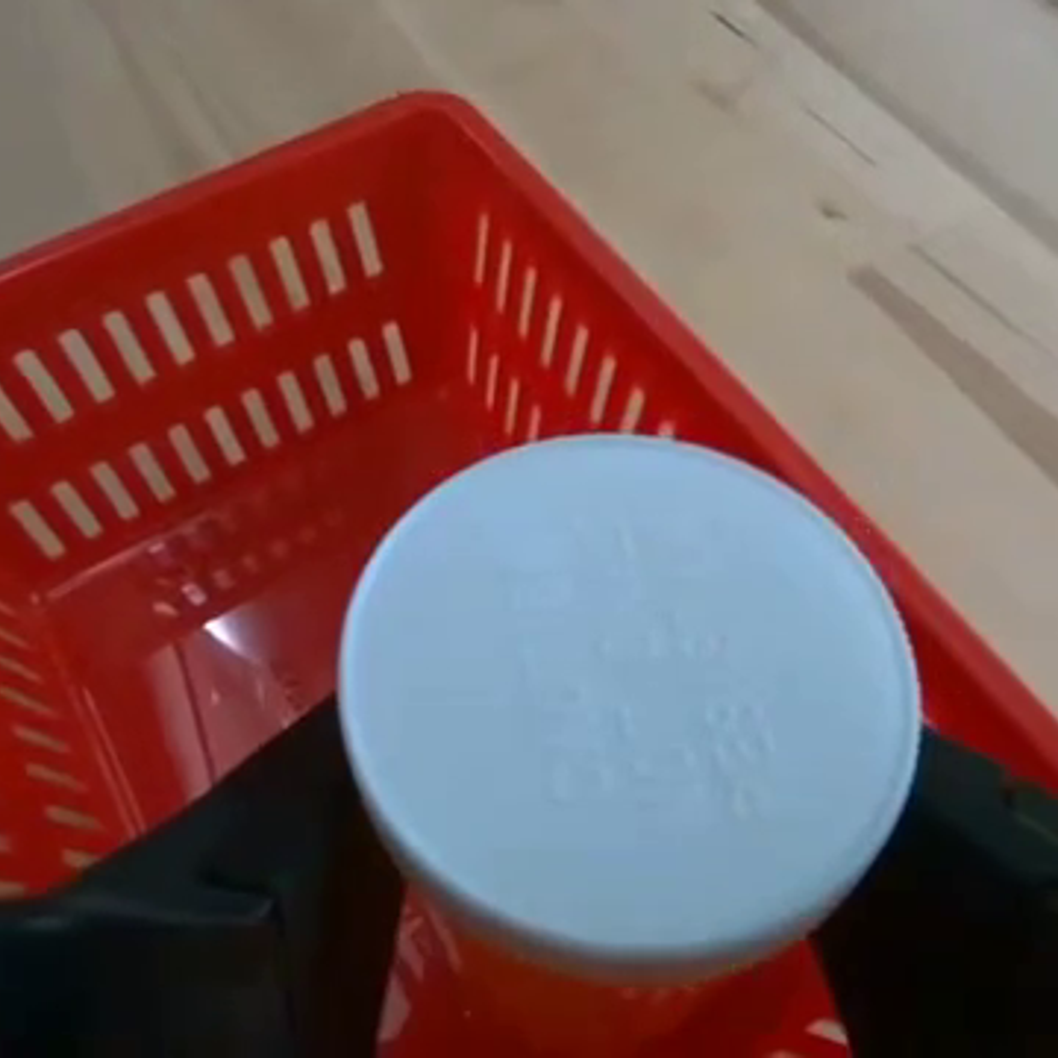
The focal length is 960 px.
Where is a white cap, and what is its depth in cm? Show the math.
Pixel: (627, 680)
Edges: (358, 586), (896, 825)
Span in the image = √((896 − 358)² + (825 − 586)²) = 589 px
True span ≈ 4.4 cm
Distance = focal length × true span / span in the image = 960 × 4.4 / 589 = 7.2 cm
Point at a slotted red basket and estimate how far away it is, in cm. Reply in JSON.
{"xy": [86, 468], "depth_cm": 15.8}
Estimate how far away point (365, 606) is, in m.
0.076
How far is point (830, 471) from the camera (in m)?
0.181
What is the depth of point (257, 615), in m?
0.167
